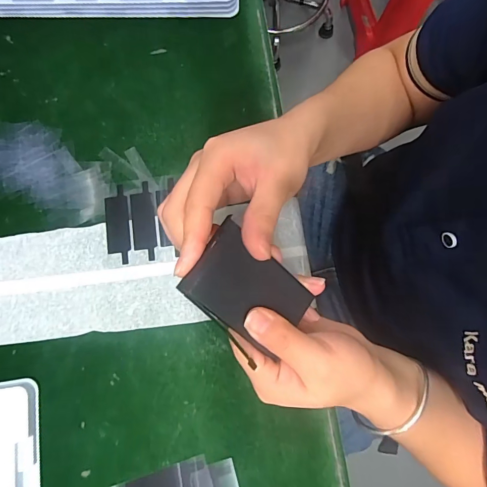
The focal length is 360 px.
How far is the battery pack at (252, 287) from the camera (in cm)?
21.4
